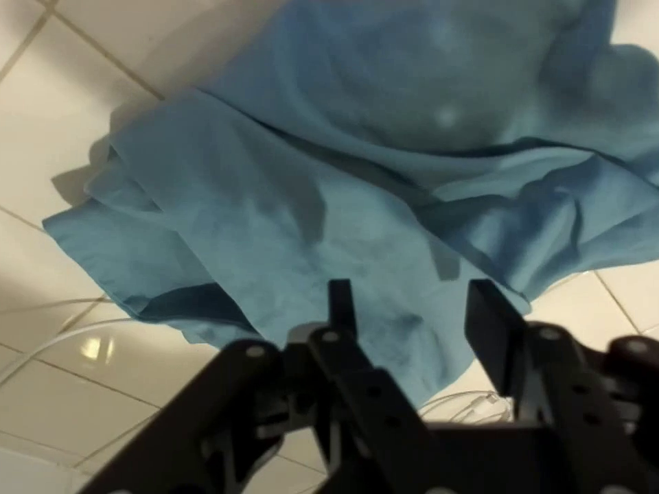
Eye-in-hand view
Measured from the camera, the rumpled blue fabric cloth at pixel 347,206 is 24.4 cm away.
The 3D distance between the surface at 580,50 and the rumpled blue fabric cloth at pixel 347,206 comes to 13.0 cm.
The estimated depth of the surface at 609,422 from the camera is 8.8 cm.
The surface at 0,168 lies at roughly 25.7 cm from the camera.
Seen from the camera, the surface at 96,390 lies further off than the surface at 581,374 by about 28.5 cm.
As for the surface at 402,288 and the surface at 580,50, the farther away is the surface at 402,288.
